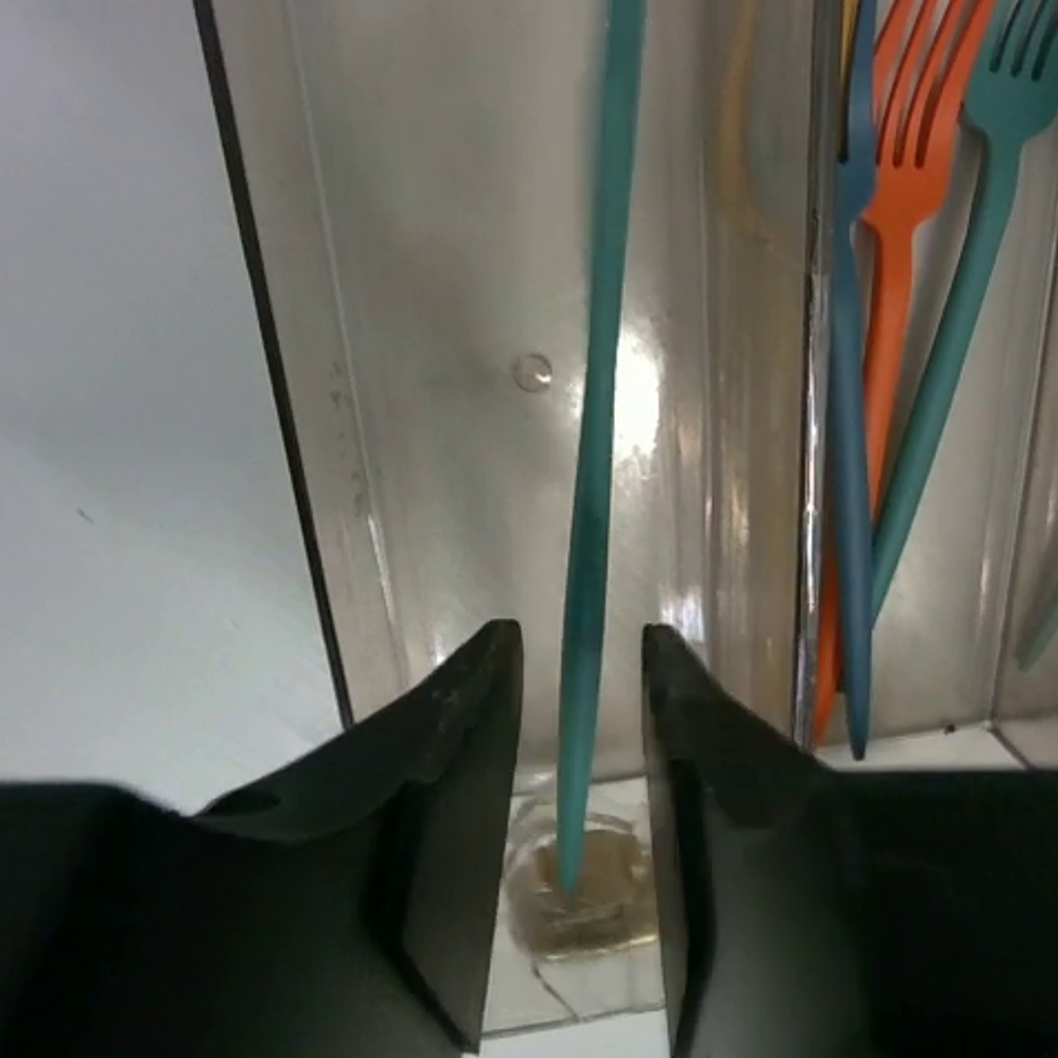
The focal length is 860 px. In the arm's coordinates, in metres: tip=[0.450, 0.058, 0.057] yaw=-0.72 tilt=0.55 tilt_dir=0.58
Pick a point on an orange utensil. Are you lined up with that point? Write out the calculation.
Orange utensil: at (923, 56)
Spot straight below the gripper: (541, 531)
Error right in the image ~ 0.076 m
Error up in the image ~ 0.096 m
Image right, in the arm's axes = (cos(yaw), sin(yaw)) = (cos(-0.72), sin(-0.72)) = (0.752, -0.659)
Image up, in the arm's axes = (-sin(yaw), cos(yaw)) = (0.659, 0.752)
Move = error right * image right + error up * image up = 0.076 * (0.752, -0.659) + 0.096 * (0.659, 0.752) = (0.120, 0.022) m
New position = tip + move = (0.450, 0.058) + (0.120, 0.022) = (0.570, 0.080) m
Length of the move = sqrt(0.120**2 + 0.022**2) = 0.122 m
Lined up (within 0.02 m)? 0.122 >= 0.02, so no
